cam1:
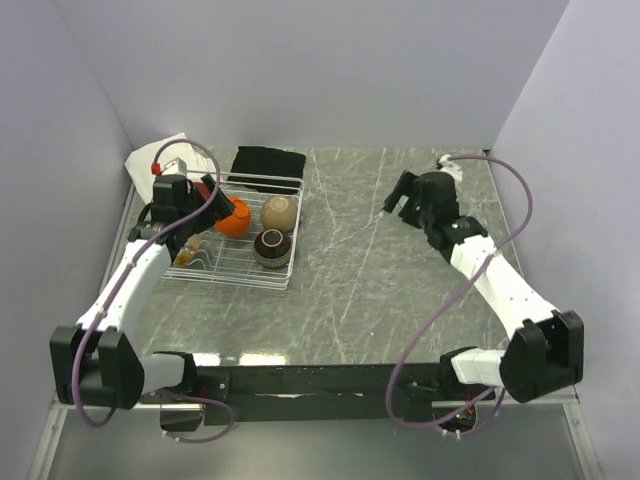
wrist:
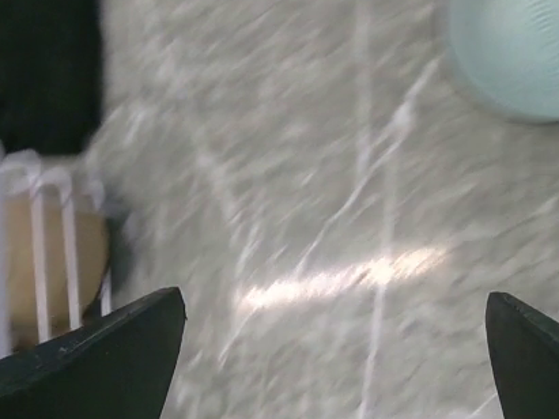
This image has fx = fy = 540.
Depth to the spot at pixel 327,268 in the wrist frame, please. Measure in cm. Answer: about 35.1cm
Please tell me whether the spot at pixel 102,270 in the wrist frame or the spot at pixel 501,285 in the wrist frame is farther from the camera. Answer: the spot at pixel 102,270 in the wrist frame
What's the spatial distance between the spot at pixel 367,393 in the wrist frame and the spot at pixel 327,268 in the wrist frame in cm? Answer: about 8.4cm
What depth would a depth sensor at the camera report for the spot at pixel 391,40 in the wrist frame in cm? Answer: about 34.4cm
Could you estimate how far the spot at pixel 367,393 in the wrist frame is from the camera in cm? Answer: about 32.7cm
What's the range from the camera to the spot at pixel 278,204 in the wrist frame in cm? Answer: about 37.5cm
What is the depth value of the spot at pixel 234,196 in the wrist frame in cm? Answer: about 39.4cm
